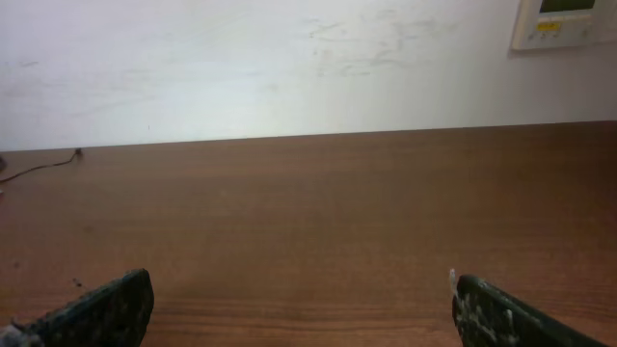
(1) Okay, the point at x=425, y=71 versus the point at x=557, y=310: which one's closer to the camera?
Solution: the point at x=557, y=310
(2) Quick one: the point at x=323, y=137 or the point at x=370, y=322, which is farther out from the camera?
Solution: the point at x=323, y=137
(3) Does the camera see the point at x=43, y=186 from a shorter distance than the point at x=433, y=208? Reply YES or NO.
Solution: NO
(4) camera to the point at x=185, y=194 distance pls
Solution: 46.8 cm
